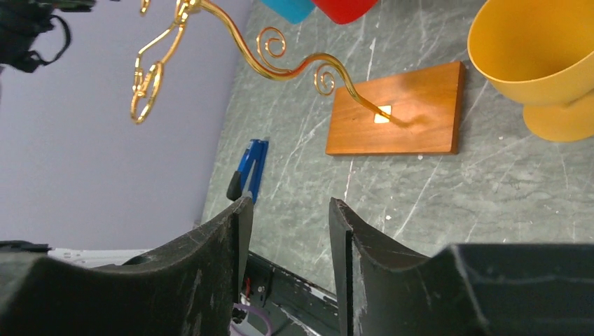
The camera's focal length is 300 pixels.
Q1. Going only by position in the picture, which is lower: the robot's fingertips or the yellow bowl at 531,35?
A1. the robot's fingertips

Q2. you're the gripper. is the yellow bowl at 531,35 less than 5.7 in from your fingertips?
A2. no

